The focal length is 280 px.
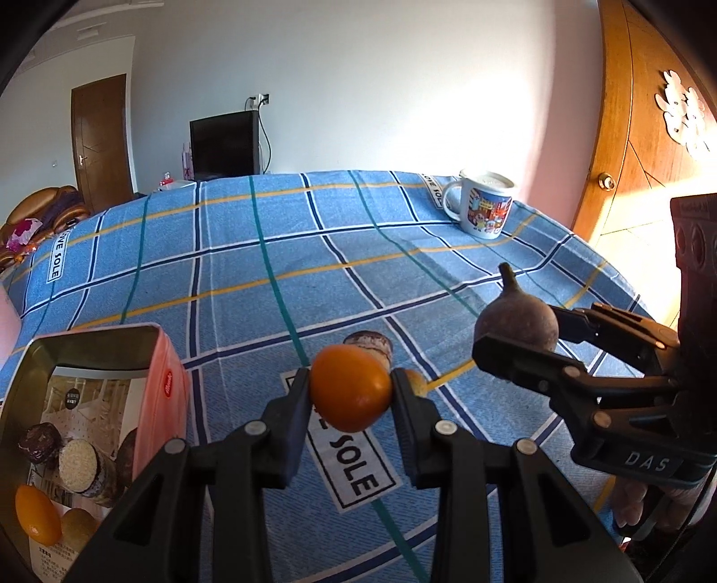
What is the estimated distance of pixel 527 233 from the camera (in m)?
0.384

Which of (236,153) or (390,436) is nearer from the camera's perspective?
(390,436)

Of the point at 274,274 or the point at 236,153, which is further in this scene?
the point at 236,153

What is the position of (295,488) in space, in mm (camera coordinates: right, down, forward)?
(-28, 93, 116)

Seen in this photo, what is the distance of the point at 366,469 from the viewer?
0.129 meters

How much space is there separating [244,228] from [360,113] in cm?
112.2

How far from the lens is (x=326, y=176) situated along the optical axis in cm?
38.2

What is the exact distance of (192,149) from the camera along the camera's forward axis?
1547 mm

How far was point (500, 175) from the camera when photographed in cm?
38.1

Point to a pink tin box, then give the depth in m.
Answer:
[165, 395], 0.116 m

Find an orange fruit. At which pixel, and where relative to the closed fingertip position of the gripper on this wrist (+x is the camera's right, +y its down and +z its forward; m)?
(351,393), offset (0.000, -0.002, -0.031)

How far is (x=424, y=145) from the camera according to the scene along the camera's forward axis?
1010mm

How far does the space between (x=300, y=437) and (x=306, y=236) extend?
0.916ft

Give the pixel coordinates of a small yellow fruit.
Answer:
(415, 381)

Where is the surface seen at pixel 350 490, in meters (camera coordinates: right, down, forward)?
(0.000, 0.095, 0.119)

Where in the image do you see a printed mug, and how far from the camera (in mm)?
(485, 208), 363 mm

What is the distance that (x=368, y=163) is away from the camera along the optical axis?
3.920 ft

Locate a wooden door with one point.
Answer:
[645,148]

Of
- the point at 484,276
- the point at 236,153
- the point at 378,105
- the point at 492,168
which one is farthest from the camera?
the point at 236,153

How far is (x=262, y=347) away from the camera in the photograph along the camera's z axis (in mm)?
189

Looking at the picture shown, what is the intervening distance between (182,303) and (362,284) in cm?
17.3

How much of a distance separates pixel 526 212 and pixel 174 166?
2.998m
